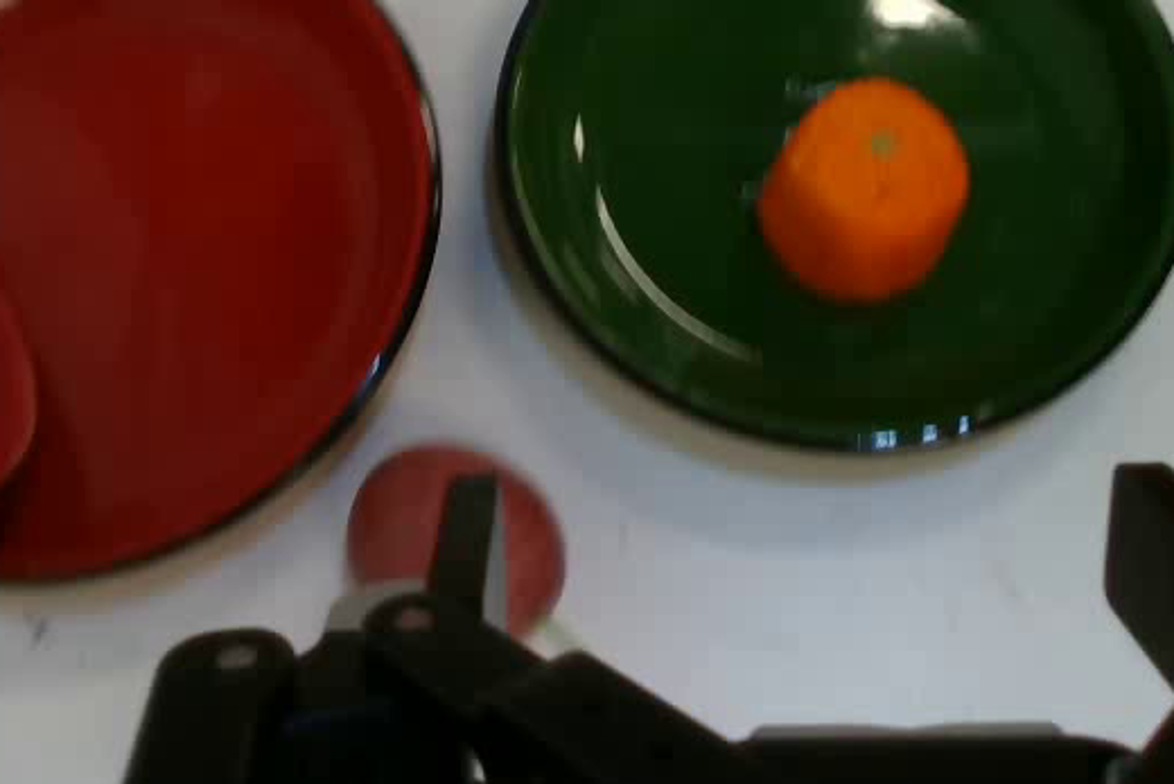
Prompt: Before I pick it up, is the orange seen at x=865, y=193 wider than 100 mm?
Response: Nope.

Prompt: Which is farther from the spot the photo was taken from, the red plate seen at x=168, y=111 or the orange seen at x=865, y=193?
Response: The red plate.

